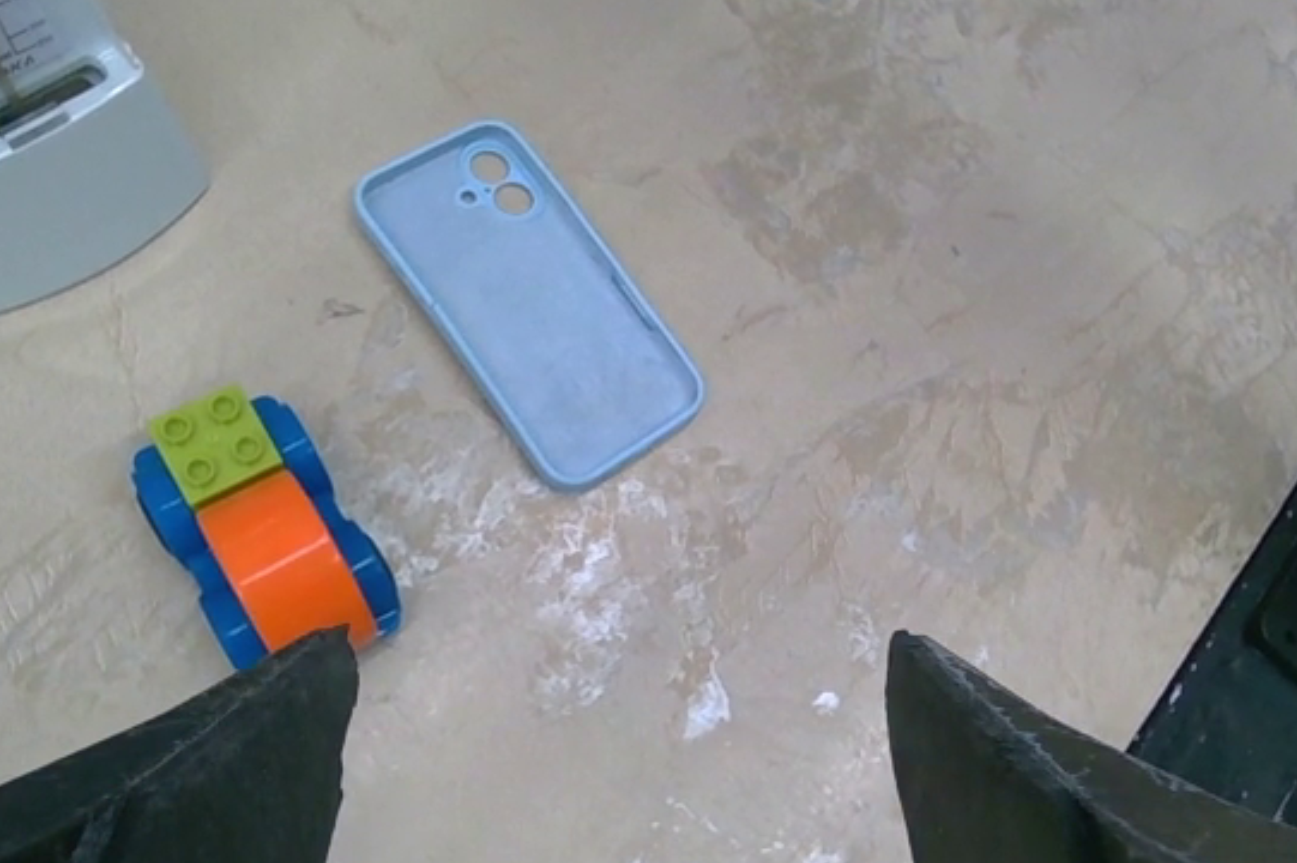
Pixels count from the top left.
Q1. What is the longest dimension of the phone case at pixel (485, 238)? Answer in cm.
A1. 15.4

